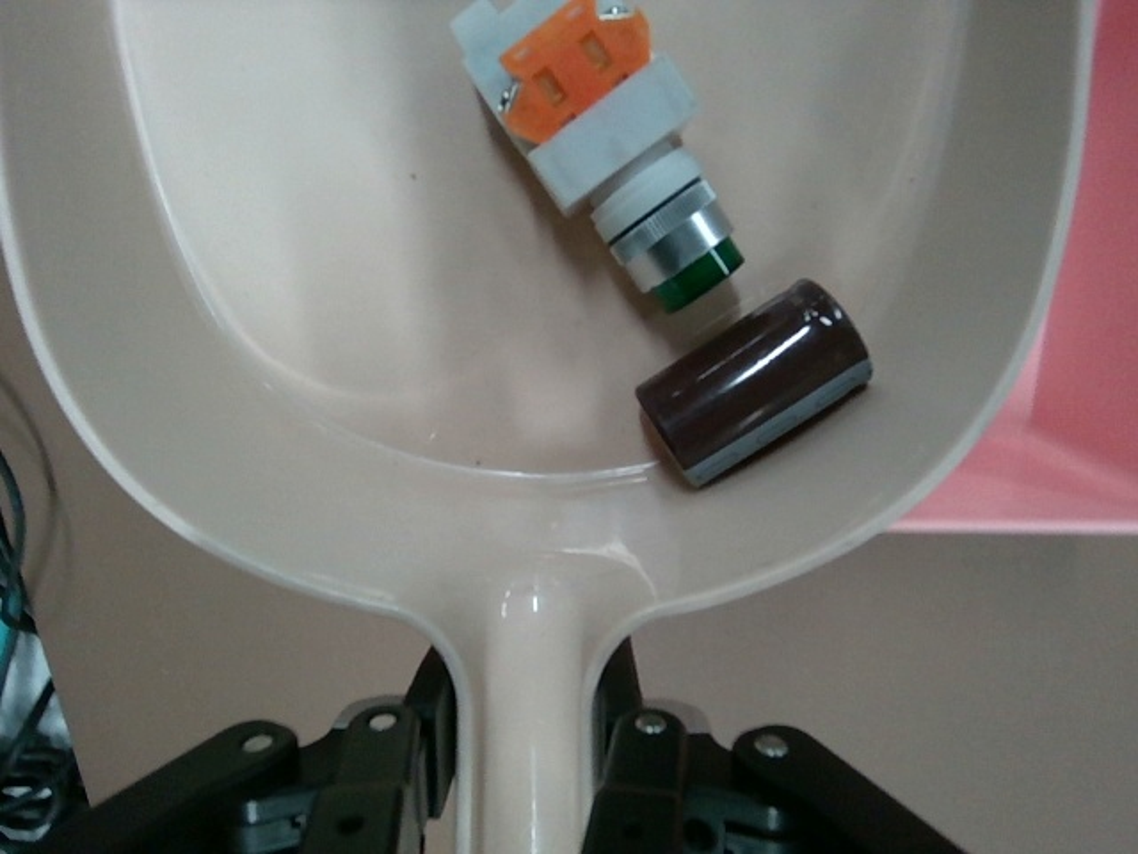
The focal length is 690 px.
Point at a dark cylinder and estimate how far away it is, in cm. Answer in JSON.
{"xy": [756, 381], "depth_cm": 17.0}
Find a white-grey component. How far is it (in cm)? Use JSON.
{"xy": [596, 132], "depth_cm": 16.6}
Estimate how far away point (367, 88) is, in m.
0.183
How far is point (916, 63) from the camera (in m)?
0.169
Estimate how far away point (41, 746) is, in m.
0.416
